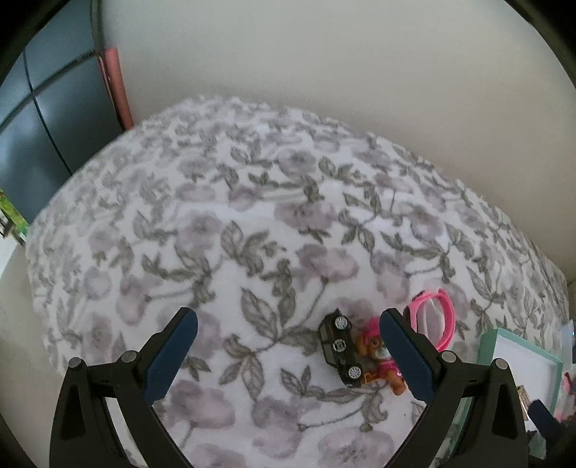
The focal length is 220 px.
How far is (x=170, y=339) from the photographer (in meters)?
0.08

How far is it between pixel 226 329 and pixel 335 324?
0.10 m

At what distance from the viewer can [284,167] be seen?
1.074ft

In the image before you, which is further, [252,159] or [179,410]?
[252,159]

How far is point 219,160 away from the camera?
33.9 centimetres

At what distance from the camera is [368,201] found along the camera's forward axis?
29.1 centimetres

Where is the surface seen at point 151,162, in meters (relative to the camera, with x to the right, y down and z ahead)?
(-0.263, -0.164, 0.347)

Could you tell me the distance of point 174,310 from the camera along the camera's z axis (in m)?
0.20

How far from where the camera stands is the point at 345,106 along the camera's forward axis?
1.347ft

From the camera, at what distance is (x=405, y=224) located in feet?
0.86

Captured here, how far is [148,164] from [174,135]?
0.358ft

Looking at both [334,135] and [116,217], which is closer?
[116,217]

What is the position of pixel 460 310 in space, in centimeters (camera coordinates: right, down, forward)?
(21.4, 7.8, 20.3)

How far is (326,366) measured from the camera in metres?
0.18

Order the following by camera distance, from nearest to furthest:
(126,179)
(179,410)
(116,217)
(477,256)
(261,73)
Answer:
1. (179,410)
2. (477,256)
3. (116,217)
4. (126,179)
5. (261,73)

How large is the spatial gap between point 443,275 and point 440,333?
0.10 metres

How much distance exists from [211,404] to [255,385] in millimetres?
47
